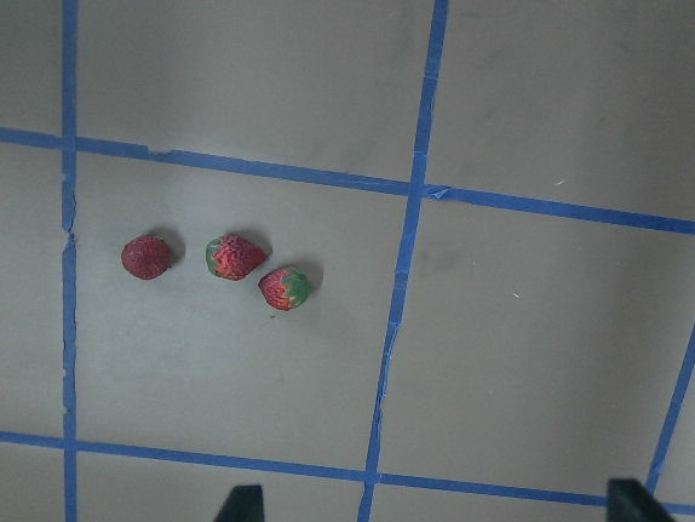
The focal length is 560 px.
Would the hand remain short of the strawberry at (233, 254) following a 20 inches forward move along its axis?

no

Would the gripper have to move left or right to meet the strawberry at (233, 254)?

left

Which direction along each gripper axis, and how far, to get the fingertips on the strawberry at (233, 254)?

left: 4.8 inches, then up: 2.4 inches, then forward: 9.1 inches

